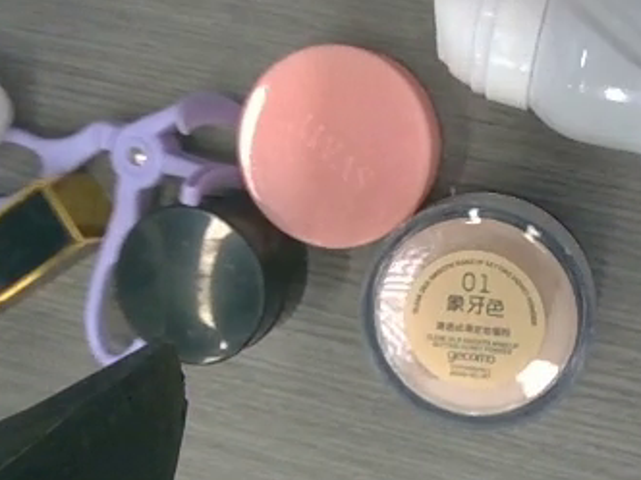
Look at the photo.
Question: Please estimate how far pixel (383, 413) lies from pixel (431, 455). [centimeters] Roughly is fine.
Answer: approx. 2 cm

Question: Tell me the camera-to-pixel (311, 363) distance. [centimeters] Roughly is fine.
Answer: approx. 26 cm

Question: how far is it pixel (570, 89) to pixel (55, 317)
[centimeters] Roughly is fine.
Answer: approx. 18 cm

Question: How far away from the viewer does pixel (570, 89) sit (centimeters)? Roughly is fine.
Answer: approx. 18 cm

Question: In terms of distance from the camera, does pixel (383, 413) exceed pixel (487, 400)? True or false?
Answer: true

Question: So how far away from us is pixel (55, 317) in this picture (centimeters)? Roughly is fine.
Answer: approx. 29 cm

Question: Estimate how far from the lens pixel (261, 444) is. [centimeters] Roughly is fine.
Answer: approx. 27 cm

